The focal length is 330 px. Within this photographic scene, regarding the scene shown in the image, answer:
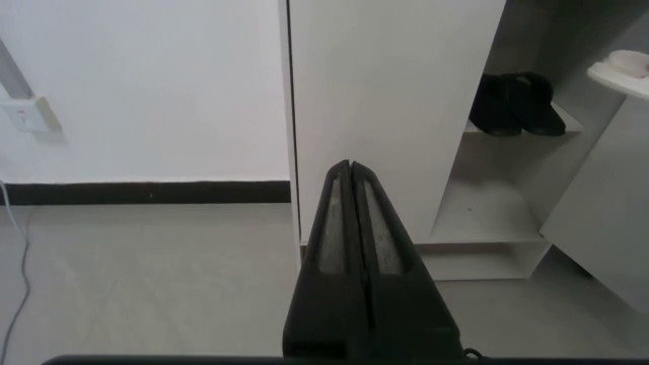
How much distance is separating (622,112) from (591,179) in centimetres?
11.0

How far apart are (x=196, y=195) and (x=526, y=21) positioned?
81.8 cm

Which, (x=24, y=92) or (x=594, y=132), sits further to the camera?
(x=24, y=92)

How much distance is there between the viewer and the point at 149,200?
86.1cm

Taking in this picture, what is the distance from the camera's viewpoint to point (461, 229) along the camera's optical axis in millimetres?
650

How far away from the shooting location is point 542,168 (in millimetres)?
653

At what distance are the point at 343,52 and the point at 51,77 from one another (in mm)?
641

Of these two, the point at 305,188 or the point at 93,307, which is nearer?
the point at 305,188

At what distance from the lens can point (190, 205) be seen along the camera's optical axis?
0.873m

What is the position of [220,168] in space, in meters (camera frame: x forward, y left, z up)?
(0.816, 0.251, 0.044)

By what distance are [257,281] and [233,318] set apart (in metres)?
0.090

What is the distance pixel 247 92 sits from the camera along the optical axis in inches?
27.42

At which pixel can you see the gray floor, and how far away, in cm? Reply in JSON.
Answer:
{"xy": [152, 284], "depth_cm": 71.1}

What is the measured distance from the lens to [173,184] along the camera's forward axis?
0.834m

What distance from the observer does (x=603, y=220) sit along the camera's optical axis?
0.523m

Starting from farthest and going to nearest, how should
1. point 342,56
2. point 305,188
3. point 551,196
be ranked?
point 551,196 → point 305,188 → point 342,56

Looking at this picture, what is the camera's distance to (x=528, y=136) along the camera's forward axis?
27.13 inches

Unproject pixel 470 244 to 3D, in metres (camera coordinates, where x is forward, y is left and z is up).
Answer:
(0.776, -0.342, -0.135)
